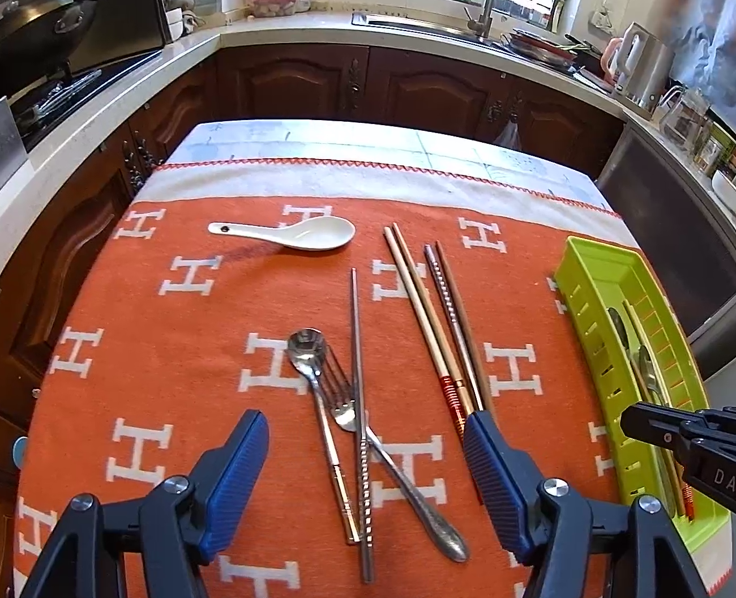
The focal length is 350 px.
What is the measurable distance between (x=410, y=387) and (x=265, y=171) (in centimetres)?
28.3

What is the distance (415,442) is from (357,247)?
0.563 feet

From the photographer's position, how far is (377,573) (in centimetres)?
15.1

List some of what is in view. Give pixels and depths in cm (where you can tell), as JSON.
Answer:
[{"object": "white ceramic spoon", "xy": [296, 230], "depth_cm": 29.6}, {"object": "pan", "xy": [34, 29]}, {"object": "small metal spoon", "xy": [319, 396], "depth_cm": 21.2}, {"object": "metal chopstick", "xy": [360, 413], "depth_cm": 20.6}, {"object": "sink", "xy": [425, 27]}, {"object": "fork", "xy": [392, 460], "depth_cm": 19.5}]

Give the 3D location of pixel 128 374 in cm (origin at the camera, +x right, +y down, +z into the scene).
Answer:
(-17.2, 5.0, 20.3)

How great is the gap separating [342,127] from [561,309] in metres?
0.378

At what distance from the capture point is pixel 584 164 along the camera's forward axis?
0.870 m

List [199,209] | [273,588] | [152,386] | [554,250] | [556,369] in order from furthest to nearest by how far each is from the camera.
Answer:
[554,250], [199,209], [556,369], [152,386], [273,588]

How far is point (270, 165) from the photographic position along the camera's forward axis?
372 mm

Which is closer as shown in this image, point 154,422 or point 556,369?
point 154,422

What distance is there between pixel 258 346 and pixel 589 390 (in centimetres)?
26.5

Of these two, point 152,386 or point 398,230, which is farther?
point 398,230

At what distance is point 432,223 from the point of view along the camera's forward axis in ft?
1.106

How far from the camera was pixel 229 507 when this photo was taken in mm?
73

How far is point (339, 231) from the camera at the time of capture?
30.0 centimetres

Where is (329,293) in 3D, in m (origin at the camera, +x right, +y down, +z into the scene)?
(-0.030, -0.005, 0.268)

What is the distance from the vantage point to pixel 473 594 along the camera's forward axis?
14.4 cm

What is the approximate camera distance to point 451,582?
0.149 metres
